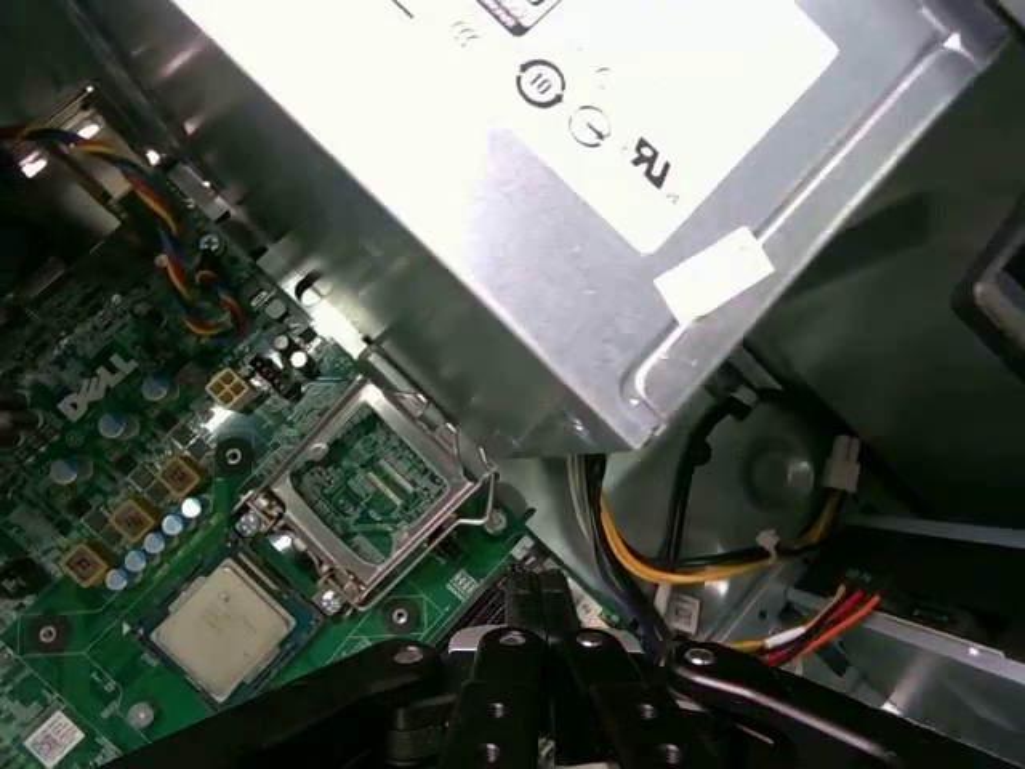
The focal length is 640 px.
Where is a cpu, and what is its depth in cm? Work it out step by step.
Location: (226, 627)
Endpoints: (184, 672), (262, 589)
Apparent size = √((262 − 184)² + (672 − 589)²) = 114 px
Actual size ≈ 3.3 cm
Depth = focal length × actual size ÷ apparent size = 640 × 3.3 ÷ 114 = 18.5 cm
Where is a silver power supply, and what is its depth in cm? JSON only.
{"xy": [529, 178], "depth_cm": 7.9}
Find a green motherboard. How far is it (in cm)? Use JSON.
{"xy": [96, 481], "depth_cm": 19.9}
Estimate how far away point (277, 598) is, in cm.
19.9
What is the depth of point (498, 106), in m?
0.080
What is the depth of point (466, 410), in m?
0.174
